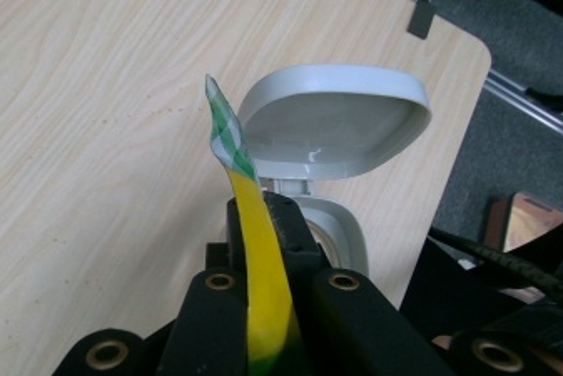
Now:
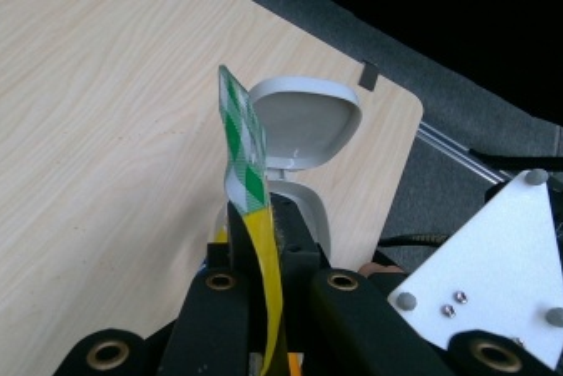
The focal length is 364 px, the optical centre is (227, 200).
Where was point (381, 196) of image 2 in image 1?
[431, 181]
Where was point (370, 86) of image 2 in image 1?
[422, 32]
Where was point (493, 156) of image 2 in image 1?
[556, 96]
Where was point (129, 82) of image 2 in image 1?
[113, 46]
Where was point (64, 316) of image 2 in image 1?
[46, 348]
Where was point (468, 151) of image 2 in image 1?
[525, 91]
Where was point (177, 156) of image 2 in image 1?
[176, 141]
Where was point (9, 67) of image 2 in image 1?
out of view
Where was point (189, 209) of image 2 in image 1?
[191, 210]
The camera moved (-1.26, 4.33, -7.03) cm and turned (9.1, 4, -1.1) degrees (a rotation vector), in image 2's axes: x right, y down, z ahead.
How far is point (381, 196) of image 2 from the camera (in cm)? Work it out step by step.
In image 1: (431, 181)
Lens distortion: small
Corrected for the turn = (431, 181) rotated by (-9.1, -4, 1.1) degrees = (399, 242)
Shift in y = 242 − 196 = 46 px
Pixels from centre = 242 − 200 = 42 px
Depth = (focal length × move down − pixels from centre × move ahead) ÷ shift = (364 × 4.33 − 42 × (-7.03)) ÷ 46 = (1576.12 − (-295.26)) ÷ 46 = 1871.38 ÷ 46 = 40.7 cm
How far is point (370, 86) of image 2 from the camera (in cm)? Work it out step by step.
In image 1: (422, 32)
Lens distortion: small
Corrected for the turn = (422, 32) rotated by (-9.1, -4, 1.1) degrees = (383, 105)
Shift in y = 105 − 86 = 19 px
Pixels from centre = 105 − 200 = -95 px
Depth = (focal length × move down − pixels from centre × move ahead) ÷ shift = (364 × 4.33 − (-95) × (-7.03)) ÷ 19 = (1576.12 − 667.85) ÷ 19 = 908.27 ÷ 19 = 47.8 cm
